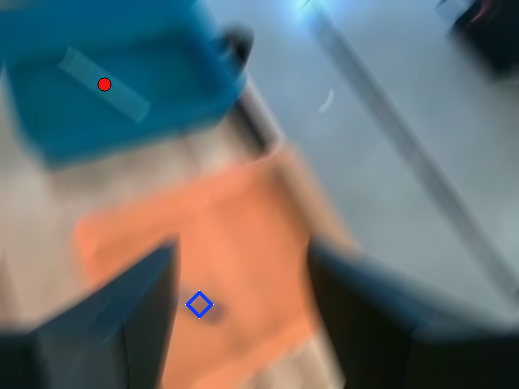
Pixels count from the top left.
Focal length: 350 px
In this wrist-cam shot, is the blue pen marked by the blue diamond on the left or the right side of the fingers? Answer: Left
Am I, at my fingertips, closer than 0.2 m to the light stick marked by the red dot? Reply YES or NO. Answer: NO
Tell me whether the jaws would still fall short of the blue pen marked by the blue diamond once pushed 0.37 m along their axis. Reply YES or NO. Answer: NO
